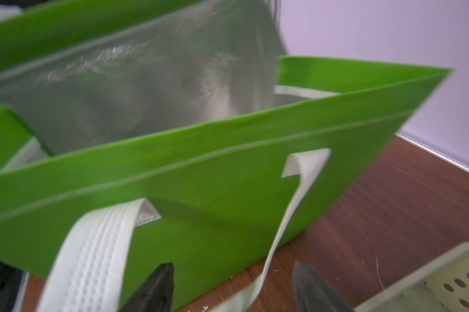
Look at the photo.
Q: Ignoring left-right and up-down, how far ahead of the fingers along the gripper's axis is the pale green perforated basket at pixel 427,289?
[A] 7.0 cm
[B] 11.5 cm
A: A
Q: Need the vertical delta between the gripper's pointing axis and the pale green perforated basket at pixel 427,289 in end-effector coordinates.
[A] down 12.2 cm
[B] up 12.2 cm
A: A
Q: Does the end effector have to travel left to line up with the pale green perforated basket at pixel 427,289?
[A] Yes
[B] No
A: B
